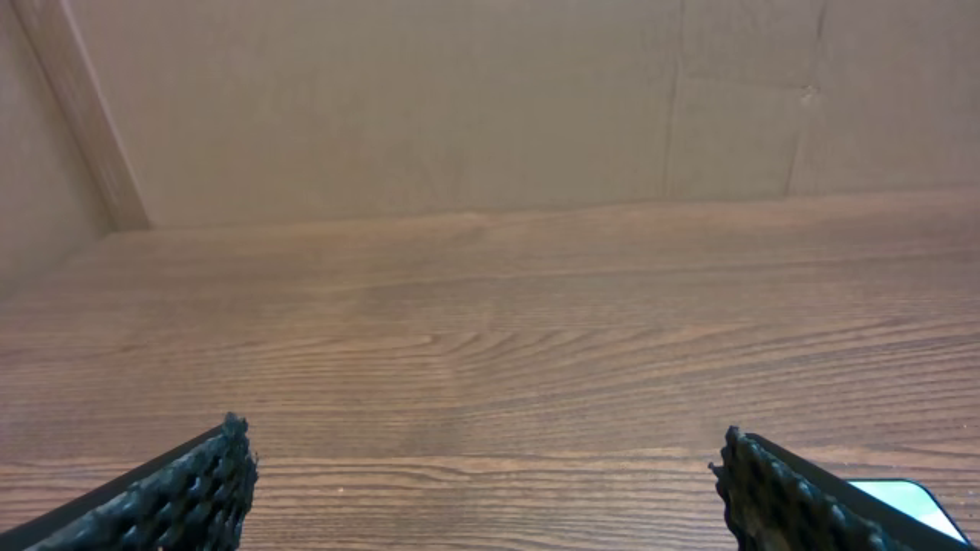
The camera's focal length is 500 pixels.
Up or down, going by the wrist camera, to point the end effector at the phone near 921,499?
Answer:
I'd say down.
Which way is the phone near 921,499 from the gripper, left or right?
Answer:
Right for the phone near 921,499.
How far ahead of the fingertips is the phone near 921,499, measured along the gripper's pointing direction in inches?
Answer:
2.5 in forward.
